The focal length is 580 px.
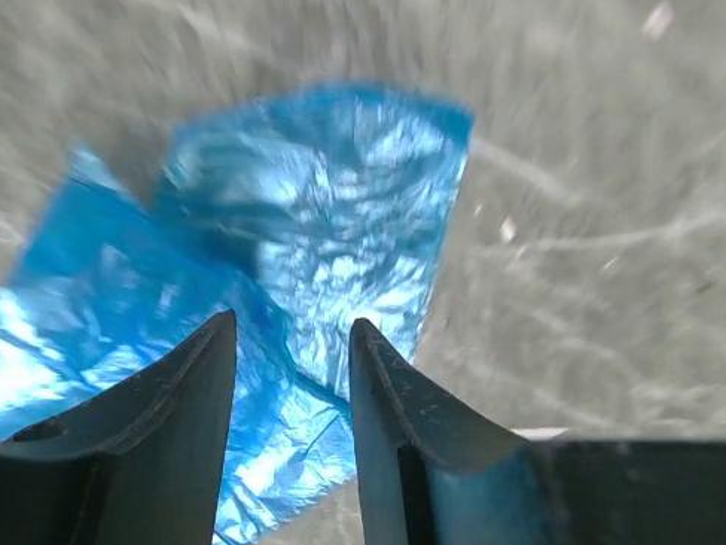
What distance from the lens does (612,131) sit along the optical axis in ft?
0.811

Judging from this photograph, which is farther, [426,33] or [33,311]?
[426,33]

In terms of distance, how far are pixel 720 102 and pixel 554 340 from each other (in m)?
0.123

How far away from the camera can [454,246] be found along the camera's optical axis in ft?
0.783

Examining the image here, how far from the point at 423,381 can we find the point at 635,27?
0.211m

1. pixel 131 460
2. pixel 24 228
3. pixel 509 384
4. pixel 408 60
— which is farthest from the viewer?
pixel 509 384

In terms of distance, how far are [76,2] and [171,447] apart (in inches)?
7.38

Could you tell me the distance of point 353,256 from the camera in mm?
229

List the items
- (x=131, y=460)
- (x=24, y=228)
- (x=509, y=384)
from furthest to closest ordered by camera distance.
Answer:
(x=509, y=384)
(x=24, y=228)
(x=131, y=460)

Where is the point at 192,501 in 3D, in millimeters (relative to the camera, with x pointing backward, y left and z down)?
(-97, 29, 39)

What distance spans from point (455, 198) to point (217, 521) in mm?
159

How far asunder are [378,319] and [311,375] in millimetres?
35

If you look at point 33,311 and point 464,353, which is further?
point 464,353

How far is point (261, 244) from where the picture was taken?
0.222 meters

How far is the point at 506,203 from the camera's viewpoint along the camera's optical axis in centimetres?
24.1

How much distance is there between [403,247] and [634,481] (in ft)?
0.654

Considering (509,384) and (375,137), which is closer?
(375,137)

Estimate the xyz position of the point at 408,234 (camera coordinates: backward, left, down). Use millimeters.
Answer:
(-232, -18, -15)

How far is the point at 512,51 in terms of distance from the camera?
235 mm

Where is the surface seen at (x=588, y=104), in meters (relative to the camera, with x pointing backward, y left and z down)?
(-0.244, -0.092, -0.069)

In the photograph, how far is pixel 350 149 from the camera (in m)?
0.224

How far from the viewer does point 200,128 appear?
0.213 meters

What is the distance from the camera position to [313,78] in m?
0.221
